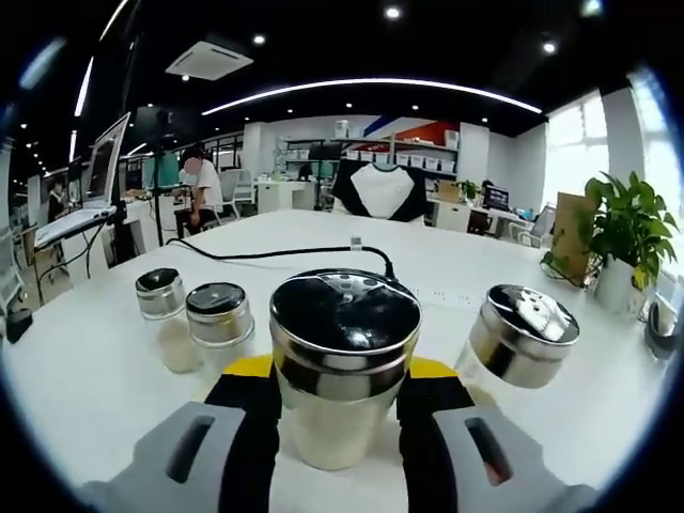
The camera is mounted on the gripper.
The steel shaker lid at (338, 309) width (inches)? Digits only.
2.1
